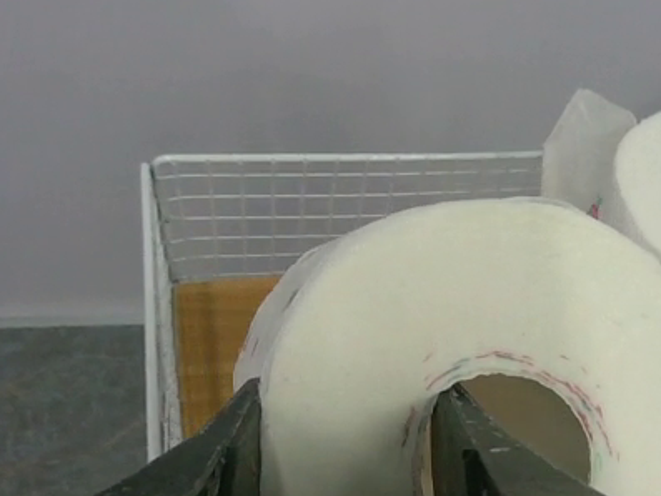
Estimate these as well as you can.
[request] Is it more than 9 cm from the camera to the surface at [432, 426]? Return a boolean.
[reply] true
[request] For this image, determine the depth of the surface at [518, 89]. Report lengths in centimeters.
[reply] About 61.9 cm from the camera.
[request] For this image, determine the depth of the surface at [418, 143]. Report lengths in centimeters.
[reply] Looks like 65.6 cm.
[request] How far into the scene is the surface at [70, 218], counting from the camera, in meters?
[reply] I'd estimate 0.683 m.
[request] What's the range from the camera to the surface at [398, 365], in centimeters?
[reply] About 12.5 cm.
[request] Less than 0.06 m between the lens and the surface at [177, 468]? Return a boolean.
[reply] false
